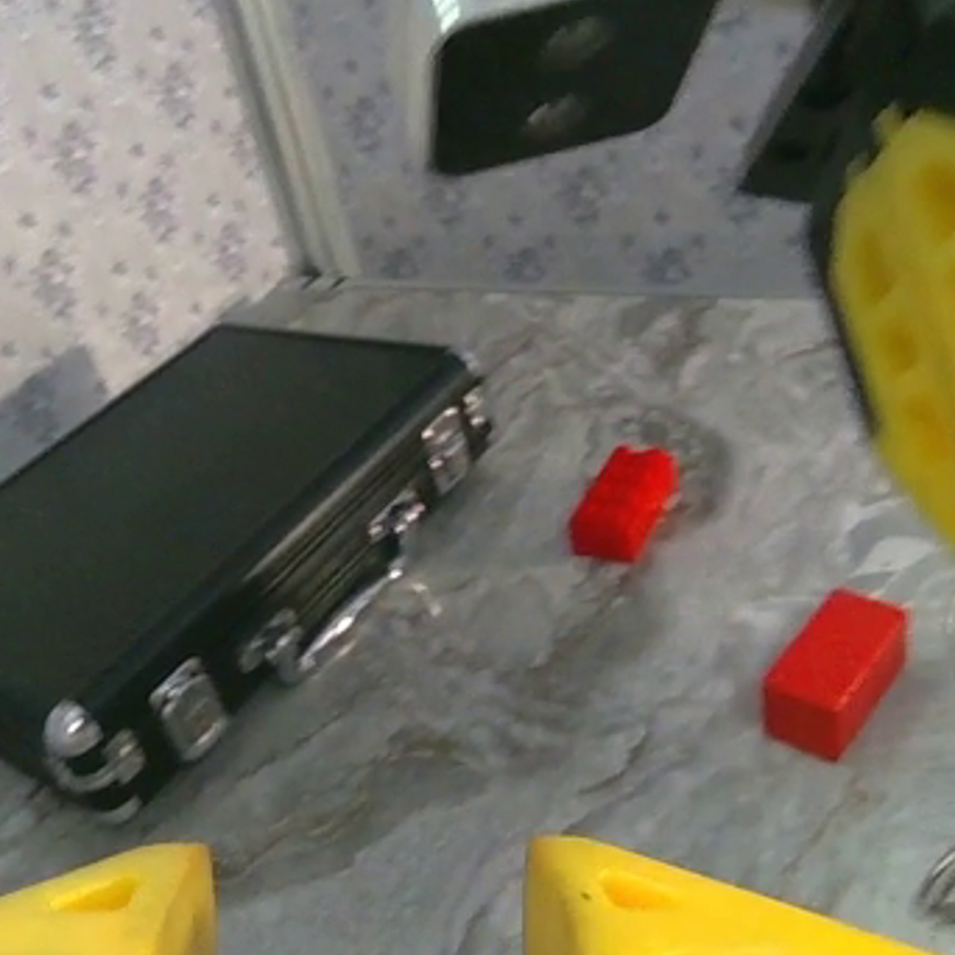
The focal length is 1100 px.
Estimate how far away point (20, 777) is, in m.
0.505
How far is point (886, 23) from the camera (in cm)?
13.8
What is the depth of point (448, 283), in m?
0.918
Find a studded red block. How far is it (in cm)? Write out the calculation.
Pixel: (626, 501)
Opposite edges: (593, 486), (658, 524)
Size in the image = √((658 - 593)² + (524 - 486)²) = 75 px
True size ≈ 3.6 cm
Depth = focal length · true size / size in the image = 1100 · 3.6 / 75 = 52.8 cm
